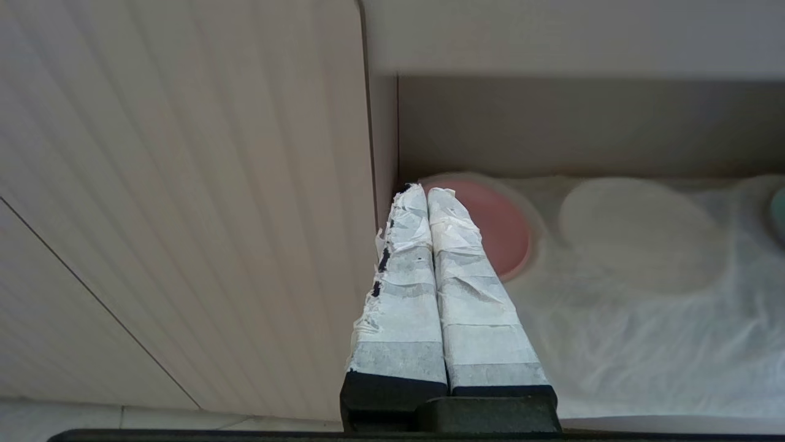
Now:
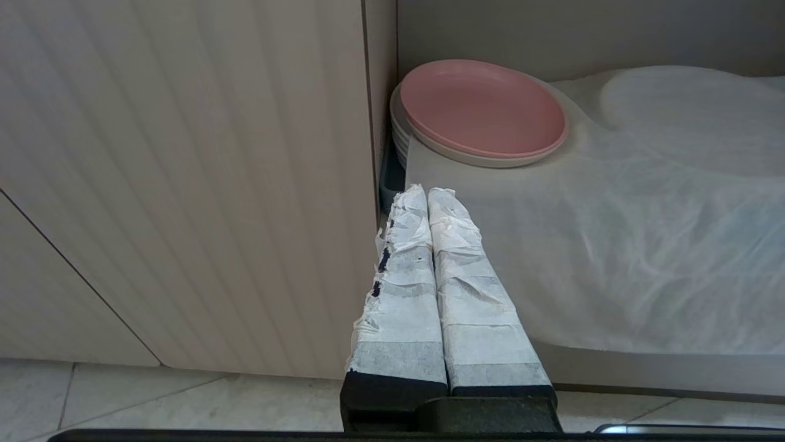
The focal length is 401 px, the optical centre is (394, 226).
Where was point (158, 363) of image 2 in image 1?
[196, 406]
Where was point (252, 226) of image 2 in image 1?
[289, 326]
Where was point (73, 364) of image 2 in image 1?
[122, 407]
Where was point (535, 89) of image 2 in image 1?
[508, 207]
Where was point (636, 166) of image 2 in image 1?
[581, 281]
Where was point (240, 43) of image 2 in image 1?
[293, 233]
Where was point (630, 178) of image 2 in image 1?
[575, 292]
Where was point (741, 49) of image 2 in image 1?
[678, 161]
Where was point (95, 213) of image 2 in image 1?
[169, 314]
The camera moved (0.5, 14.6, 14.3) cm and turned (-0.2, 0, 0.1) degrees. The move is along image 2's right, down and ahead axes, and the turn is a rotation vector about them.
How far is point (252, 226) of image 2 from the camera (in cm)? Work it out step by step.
In image 1: (289, 326)
Lens distortion: small
Without the rotation = (289, 326) rotated by (0.2, 0, -0.1) degrees = (289, 325)
Parallax in y = 325 − 226 = 99 px
Pixels from centre = 325 − 226 = 99 px
Depth = (focal length × move down − pixels from centre × move ahead) ÷ parallax = (401 × 14.6 − 99 × 14.3) ÷ 99 = (5854.6 − 1415.7) ÷ 99 = 4438.9 ÷ 99 = 44.8 cm
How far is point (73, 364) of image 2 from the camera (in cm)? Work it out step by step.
In image 1: (122, 407)
Lens distortion: small
Without the rotation = (122, 407) rotated by (0.2, 0, -0.1) degrees = (123, 406)
Parallax in x = 123 − 73 = 50 px
Pixels from centre = 123 − 394 = -271 px
Depth = (focal length × move right − pixels from centre × move ahead) ÷ parallax = (401 × 0.5 − (-271) × 14.3) ÷ 50 = (200.5 − (-3875.3)) ÷ 50 = 4075.8 ÷ 50 = 81.5 cm
